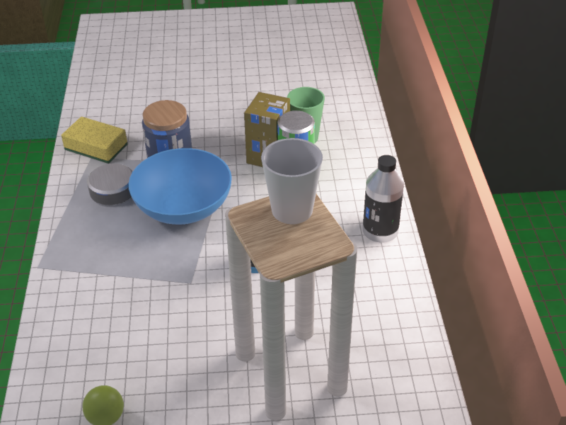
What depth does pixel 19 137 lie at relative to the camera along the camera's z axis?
2808 millimetres

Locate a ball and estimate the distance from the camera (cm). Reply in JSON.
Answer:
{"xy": [102, 405], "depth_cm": 115.1}

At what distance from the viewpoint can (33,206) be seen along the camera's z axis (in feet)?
8.455

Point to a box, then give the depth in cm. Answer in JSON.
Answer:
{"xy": [262, 124], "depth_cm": 153.0}

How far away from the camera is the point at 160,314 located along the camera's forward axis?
1337 mm

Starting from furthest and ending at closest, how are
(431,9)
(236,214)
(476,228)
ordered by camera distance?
(431,9)
(476,228)
(236,214)

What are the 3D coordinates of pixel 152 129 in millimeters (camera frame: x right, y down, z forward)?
(-238, -151, 1539)

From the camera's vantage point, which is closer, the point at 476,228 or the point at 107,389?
the point at 107,389

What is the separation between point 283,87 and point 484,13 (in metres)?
1.879

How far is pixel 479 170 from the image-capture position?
4.568ft

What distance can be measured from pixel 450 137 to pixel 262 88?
0.465 meters

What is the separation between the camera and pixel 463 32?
10.809 feet

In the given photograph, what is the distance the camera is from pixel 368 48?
3.218m

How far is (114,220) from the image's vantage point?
58.89 inches

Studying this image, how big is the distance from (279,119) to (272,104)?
1.86 inches

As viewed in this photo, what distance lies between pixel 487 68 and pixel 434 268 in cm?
80.9

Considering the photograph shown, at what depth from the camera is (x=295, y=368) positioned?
125.7 centimetres

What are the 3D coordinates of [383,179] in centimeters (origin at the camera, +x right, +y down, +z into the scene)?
(16.2, -5.3, 137.2)

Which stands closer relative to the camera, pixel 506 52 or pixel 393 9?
pixel 393 9
